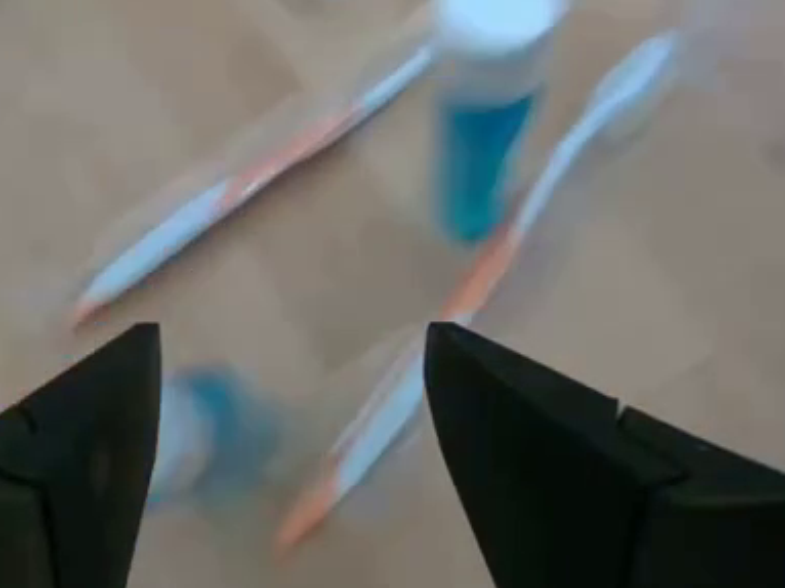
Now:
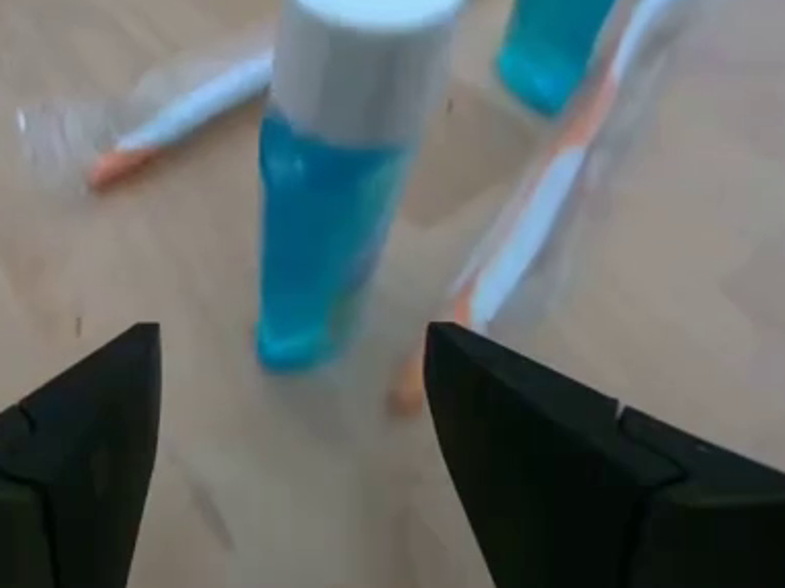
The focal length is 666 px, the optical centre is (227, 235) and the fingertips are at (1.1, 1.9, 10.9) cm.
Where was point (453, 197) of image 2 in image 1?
[358, 342]
